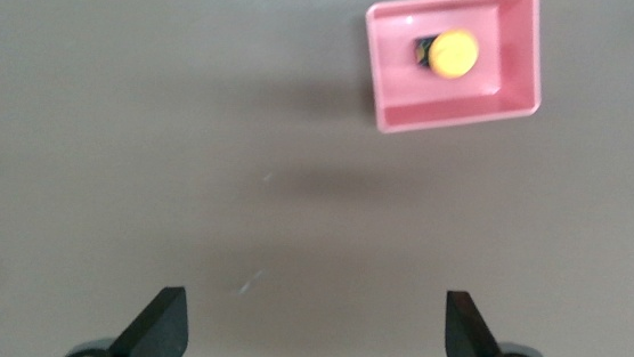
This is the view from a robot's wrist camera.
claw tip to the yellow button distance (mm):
261
